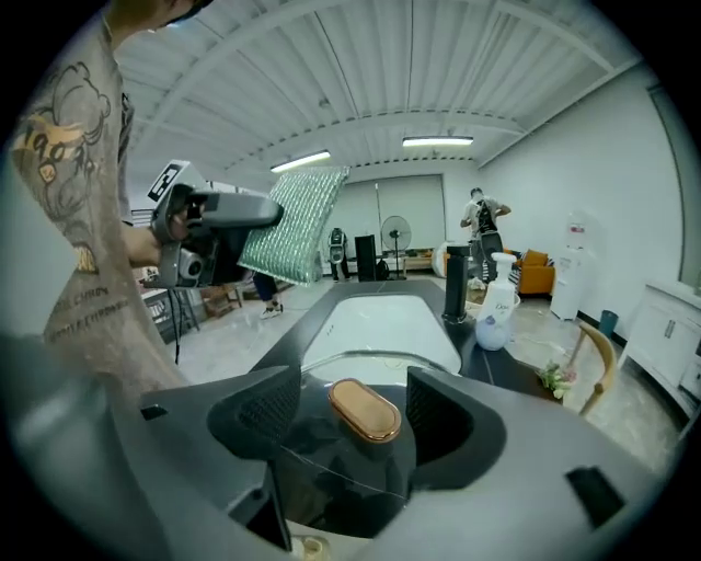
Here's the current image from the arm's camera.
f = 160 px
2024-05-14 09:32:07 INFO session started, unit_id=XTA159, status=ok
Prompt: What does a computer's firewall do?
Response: It filters network traffic to block unwanted connections.

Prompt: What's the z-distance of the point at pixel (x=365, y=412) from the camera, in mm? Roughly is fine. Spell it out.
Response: one hundred sixteen millimetres

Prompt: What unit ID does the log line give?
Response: XTA159

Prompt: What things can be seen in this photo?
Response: There are people, a hand-held gripper holding a shiny green pad, a dark table, a white pump bottle, a standing fan, an orange armchair and a white cabinet.

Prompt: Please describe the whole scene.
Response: The photo shows a bright room with white walls and a ribbed ceiling, seen through a round wide-angle lens. Dark gripper jaws are in front, near a brown oval object with a shiny rim, and someone in a printed brown top stands close by on the left. Further back are other people and some furniture.

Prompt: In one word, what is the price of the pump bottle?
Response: Unknown

